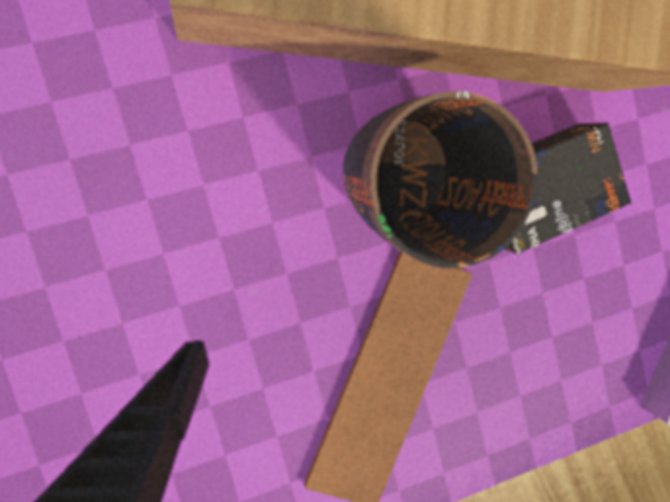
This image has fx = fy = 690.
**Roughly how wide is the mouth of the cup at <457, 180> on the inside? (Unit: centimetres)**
4.9

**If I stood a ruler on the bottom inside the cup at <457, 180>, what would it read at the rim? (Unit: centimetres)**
6.4

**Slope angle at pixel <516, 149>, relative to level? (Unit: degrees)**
89

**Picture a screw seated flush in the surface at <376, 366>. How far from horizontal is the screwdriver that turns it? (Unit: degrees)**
90

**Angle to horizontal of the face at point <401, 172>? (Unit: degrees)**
0

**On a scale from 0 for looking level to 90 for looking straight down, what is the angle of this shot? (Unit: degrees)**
76

